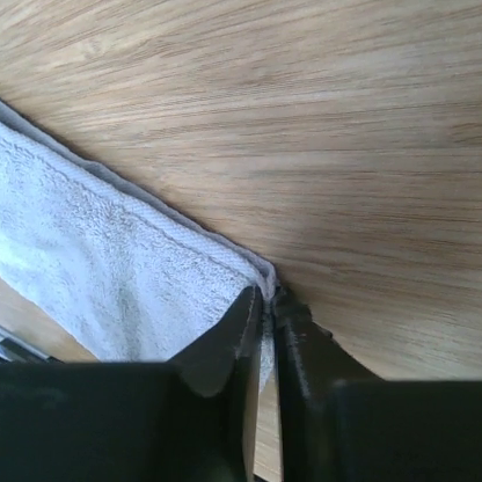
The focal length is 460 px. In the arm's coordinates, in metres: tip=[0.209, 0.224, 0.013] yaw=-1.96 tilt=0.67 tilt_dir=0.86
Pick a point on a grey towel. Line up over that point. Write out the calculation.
Grey towel: pixel (78, 249)
Spot straight below the gripper: (274, 291)
Error right in the picture ~ -0.114 m
Error up in the picture ~ -0.035 m (measured in the arm's xy plane; from this camera angle, the point appears above the landing spot)
Picture right, in the arm's axes = (cos(yaw), sin(yaw)) = (cos(-1.96), sin(-1.96)) = (-0.379, -0.925)
Picture up, in the arm's axes = (-sin(yaw), cos(yaw)) = (0.925, -0.379)
Move = error right * picture right + error up * picture up = -0.114 * (-0.379, -0.925) + (-0.035) * (0.925, -0.379) = (0.011, 0.119) m
Target = tip + move = (0.209, 0.224) + (0.011, 0.119) = (0.220, 0.343) m
Length of the move = sqrt(0.011**2 + 0.119**2) = 0.120 m
Lined up to begin with (within 0.02 m)? 0.120 >= 0.02, so no
